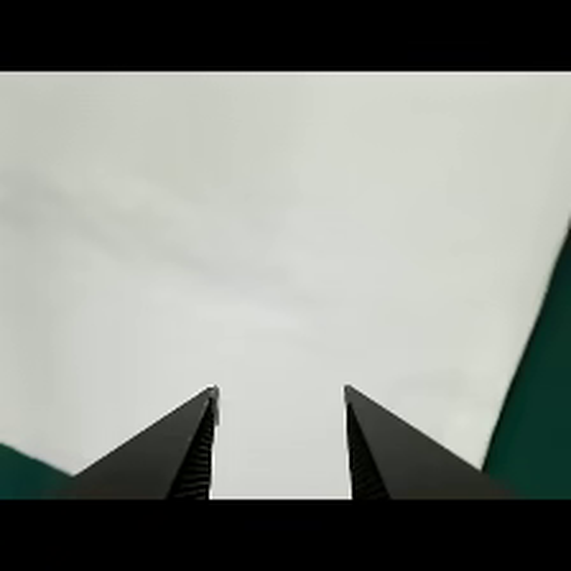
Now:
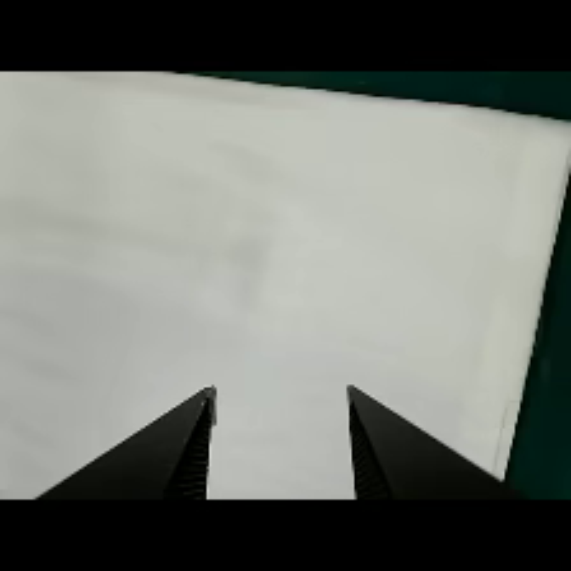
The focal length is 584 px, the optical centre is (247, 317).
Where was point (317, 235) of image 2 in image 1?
[259, 298]
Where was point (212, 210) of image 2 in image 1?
[147, 260]
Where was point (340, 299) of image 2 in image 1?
[283, 362]
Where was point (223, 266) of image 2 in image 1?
[162, 318]
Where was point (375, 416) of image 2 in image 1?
on the gripper
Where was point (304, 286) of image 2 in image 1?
[246, 346]
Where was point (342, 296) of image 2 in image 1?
[285, 360]
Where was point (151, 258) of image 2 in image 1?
[86, 302]
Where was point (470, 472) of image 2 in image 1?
on the gripper
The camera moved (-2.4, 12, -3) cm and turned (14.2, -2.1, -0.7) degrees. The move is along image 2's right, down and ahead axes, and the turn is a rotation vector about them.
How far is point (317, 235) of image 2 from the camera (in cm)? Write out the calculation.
Same point in image 1: (259, 298)
Lens distortion: small
Corrected for the turn = (259, 298) rotated by (-14.2, 2.1, 0.7) degrees = (280, 445)
Disparity in y = 445 − 235 = 210 px
Pixels from centre = 445 − 317 = 128 px
Depth = (focal length × move down − pixels from centre × move ahead) / disparity = (584 × 12 − 128 × (-3)) / 210 = (7008 − (-384)) / 210 = 7392 / 210 = 35.2 cm
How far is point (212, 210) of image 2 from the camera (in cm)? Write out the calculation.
Same point in image 1: (147, 260)
Lens distortion: small
Corrected for the turn = (147, 260) rotated by (-14.2, 2.1, 0.7) degrees = (168, 404)
Disparity in y = 404 − 210 = 194 px
Pixels from centre = 404 − 317 = 87 px
Depth = (focal length × move down − pixels from centre × move ahead) / disparity = (584 × 12 − 87 × (-3)) / 194 = (7008 − (-261)) / 194 = 7269 / 194 = 37.5 cm
